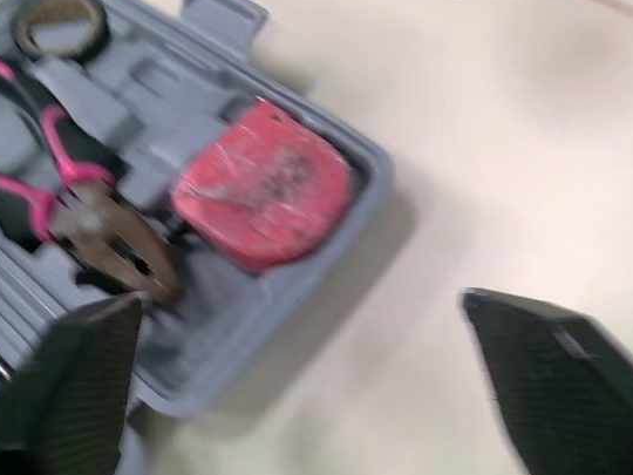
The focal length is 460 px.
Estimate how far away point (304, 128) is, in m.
0.176
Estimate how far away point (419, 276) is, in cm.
17.2
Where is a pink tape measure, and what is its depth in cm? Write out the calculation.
Position in the image: (266, 197)
Endpoints: (216, 247), (316, 135)
Size in pixels = sqrt((316 - 216)^2 + (247 - 135)^2) = 150 px
Actual size ≈ 5.7 cm
Distance from the camera = focal length * actual size / size in pixels = 460 * 5.7 / 150 = 17.5 cm
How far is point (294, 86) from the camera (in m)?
0.205
